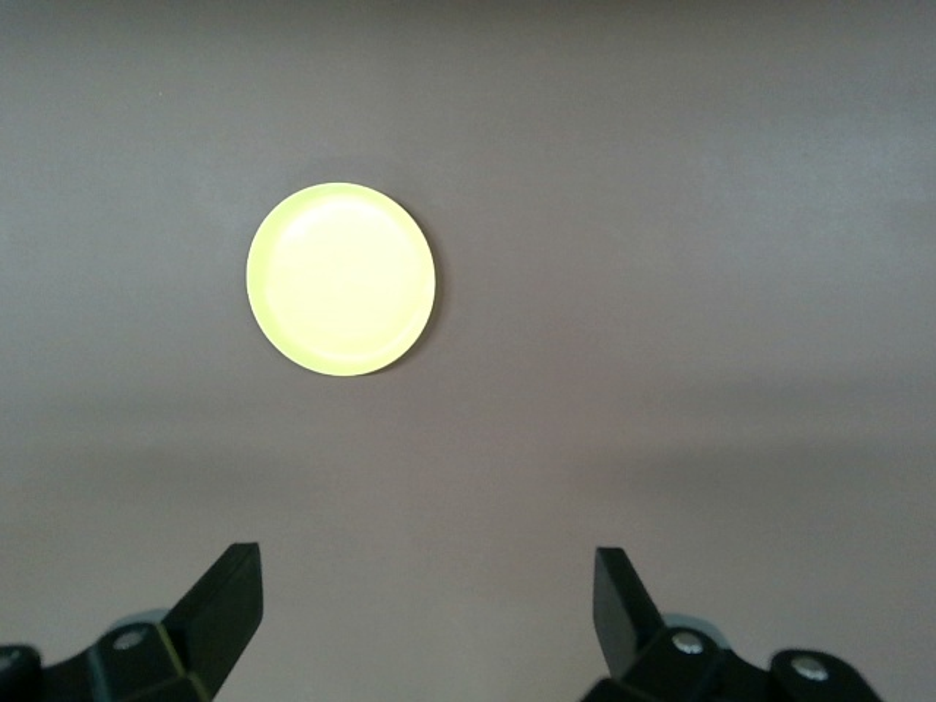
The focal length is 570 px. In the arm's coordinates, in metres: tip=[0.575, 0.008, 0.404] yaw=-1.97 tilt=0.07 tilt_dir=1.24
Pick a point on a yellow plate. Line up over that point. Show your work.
Yellow plate: pixel (340, 262)
Going straight down, the gripper lands at: (486, 363)
Gap right in the image ≈ -0.143 m
Gap up in the image ≈ 0.102 m
Image right, in the arm's axes = (cos(yaw), sin(yaw)) = (cos(-1.97), sin(-1.97)) = (-0.389, -0.921)
Image up, in the arm's axes = (-sin(yaw), cos(yaw)) = (0.921, -0.389)
Move = gap right · image right + gap up · image up = -0.143 · (-0.389, -0.921) + 0.102 · (0.921, -0.389) = (0.150, 0.092) m
Target = tip + move = (0.575, 0.008) + (0.150, 0.092) = (0.725, 0.100) m
Length of the move = √(0.150² + 0.092²) = 0.176 m
Lined up already (within 0.02 m)? 0.176 ≥ 0.02, so no
